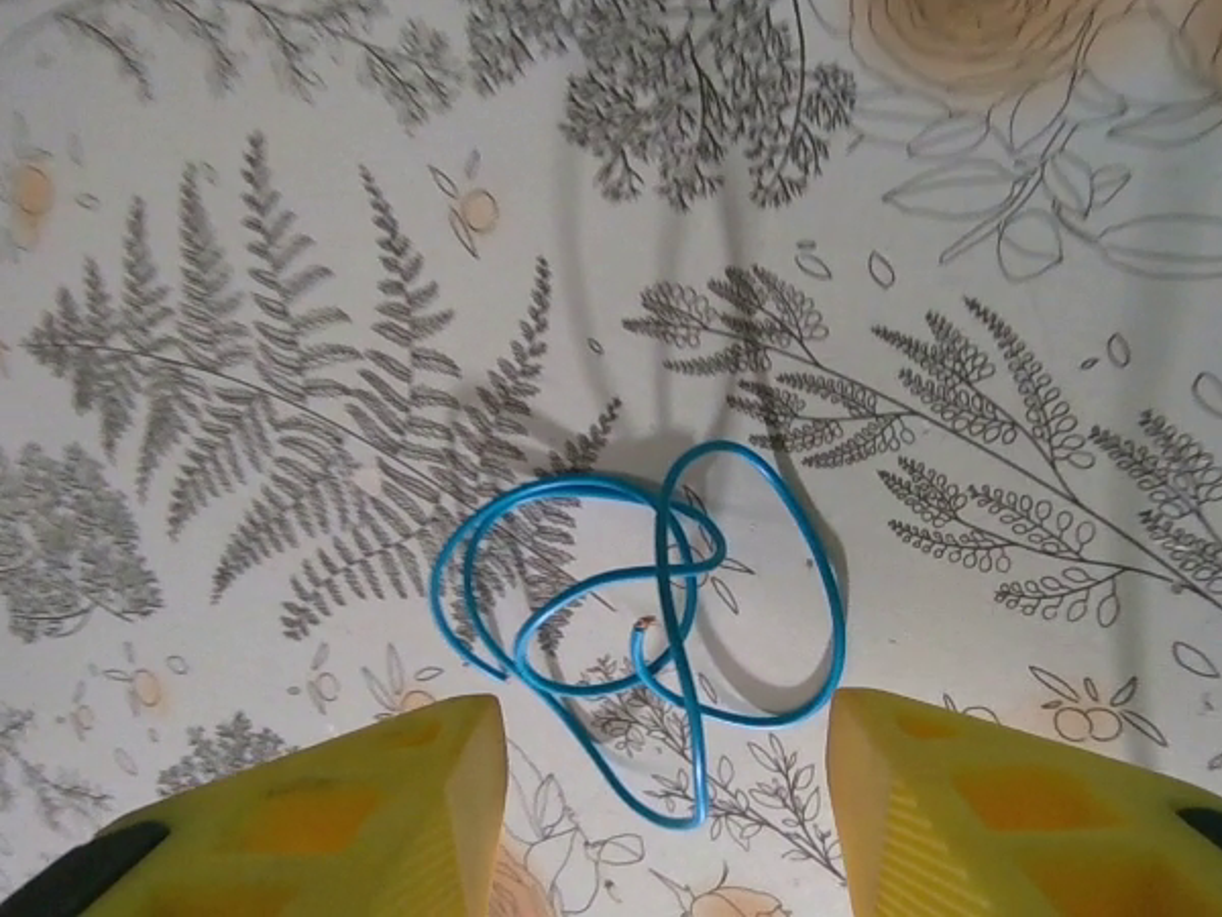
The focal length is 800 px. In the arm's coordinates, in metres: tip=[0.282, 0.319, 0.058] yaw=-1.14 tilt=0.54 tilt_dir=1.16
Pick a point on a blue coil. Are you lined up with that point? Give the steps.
Blue coil: pixel (652, 622)
Where the gripper would land: (757, 629)
Error right in the picture ≈ -0.019 m
Error up in the picture ≈ 0.000 m
Picture right, in the arm's axes = (cos(yaw), sin(yaw)) = (cos(-1.14), sin(-1.14)) = (0.418, -0.909)
Picture up, in the arm's axes = (-sin(yaw), cos(yaw)) = (0.909, 0.418)
Move = error right · picture right + error up · picture up = -0.019 · (0.418, -0.909) + 0.000 · (0.909, 0.418) = (-0.008, 0.017) m
Goal = tip + move = (0.282, 0.319) + (-0.008, 0.017) = (0.274, 0.336) m
Distance to move = √((-0.008)² + 0.017²) = 0.019 m
Lined up (within 0.02 m)? 0.019 < 0.02, so yes
